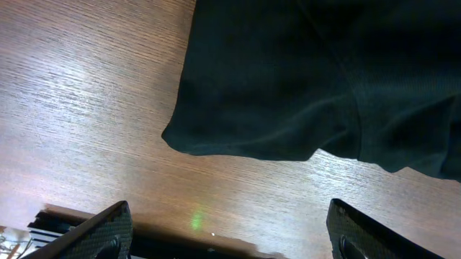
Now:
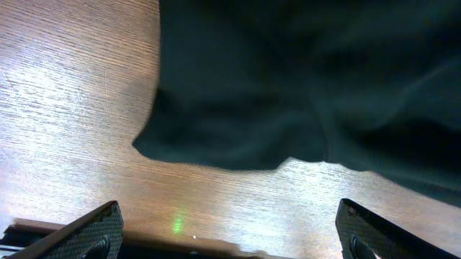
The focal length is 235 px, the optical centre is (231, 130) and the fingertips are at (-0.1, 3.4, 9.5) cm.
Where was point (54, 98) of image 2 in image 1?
[89, 90]
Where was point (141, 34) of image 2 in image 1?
[177, 30]
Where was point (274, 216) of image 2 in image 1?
[295, 219]
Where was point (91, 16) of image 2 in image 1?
[131, 12]
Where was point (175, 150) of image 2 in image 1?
[201, 140]
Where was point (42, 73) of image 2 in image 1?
[81, 66]
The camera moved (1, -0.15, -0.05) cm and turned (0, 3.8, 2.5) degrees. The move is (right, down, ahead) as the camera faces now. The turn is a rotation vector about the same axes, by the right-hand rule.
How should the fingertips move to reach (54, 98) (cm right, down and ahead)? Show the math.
Same point in image 1: (89, 90)
Lens distortion: small, but the parallax is too slight for a reliable depth
Depth by eye ≈ 17.8 cm
Right of the camera ≈ -13.6 cm
Down from the camera ≈ -2.5 cm
From the fingertips = (right, down, depth) − fingertips = (-13.6, -2.5, 17.8) − (-0.1, 3.4, 9.5) = (-13.5, -5.9, 8.3) cm
Would the fingertips close on that exact spot? no
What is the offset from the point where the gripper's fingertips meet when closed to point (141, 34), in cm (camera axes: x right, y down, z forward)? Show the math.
Same point in image 1: (177, 30)
Lens distortion: small
Without the rotation = (177, 30) rotated by (0, -3.8, -2.5) degrees = (156, 31)
Disparity in x = 156 − 141 = 15 px
Pixels from centre = 156 − 231 = -75 px
Depth = (focal length × move right − pixels from centre × move ahead) / disparity = (235 × 1 − (-75) × (-0.05)) / 15 = (235 − 3.75) / 15 = 231.25 / 15 = 15.4 cm
Right of the camera = (x − centre x) × depth / focal length = (141 − 231) × 15.4 / 235 = -5.9 cm
Down from the camera = (y − centre y) × depth / focal length = (34 − 130) × 15.4 / 235 = -6.3 cm
From the fingertips = (right, down, depth) − fingertips = (-5.9, -6.3, 15.4) − (-0.1, 3.4, 9.5) = (-5.8, -9.7, 5.9) cm
Would the fingertips close on that exact spot? no
